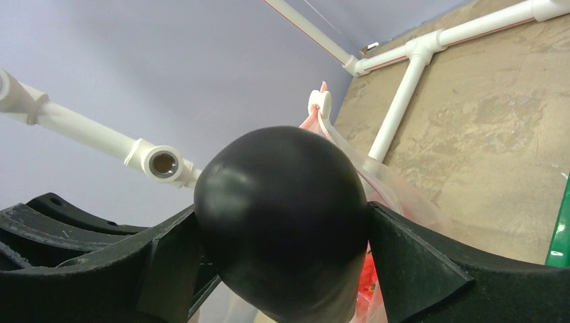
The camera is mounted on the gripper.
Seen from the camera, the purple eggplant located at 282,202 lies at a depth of 4.1in.
